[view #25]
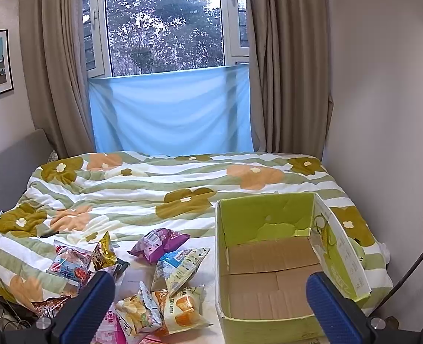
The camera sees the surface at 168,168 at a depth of 54.7 in.
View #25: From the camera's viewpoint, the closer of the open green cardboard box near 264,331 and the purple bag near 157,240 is the open green cardboard box.
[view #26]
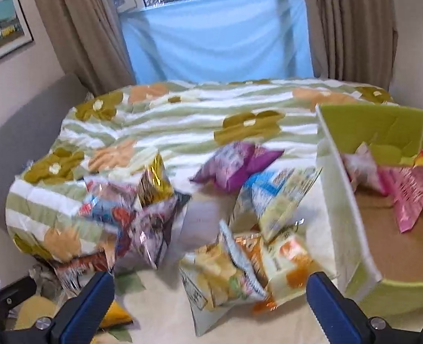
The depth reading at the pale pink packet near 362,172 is 12.4 in.
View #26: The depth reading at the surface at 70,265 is 10.1 in.
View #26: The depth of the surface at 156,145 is 38.1 in.
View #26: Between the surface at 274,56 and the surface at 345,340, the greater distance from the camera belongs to the surface at 274,56.
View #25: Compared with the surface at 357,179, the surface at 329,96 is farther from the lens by 10.9 in.
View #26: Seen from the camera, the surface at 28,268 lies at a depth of 36.3 in.
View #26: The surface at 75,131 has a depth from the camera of 41.8 in.
